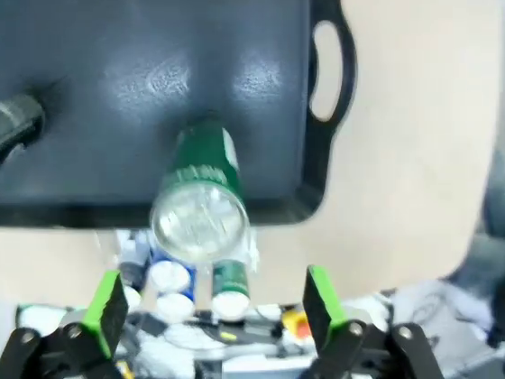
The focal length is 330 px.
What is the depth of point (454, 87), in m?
0.439
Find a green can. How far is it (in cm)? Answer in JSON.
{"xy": [231, 295], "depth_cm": 40.1}
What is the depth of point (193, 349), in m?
0.848
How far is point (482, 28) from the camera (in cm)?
39.6
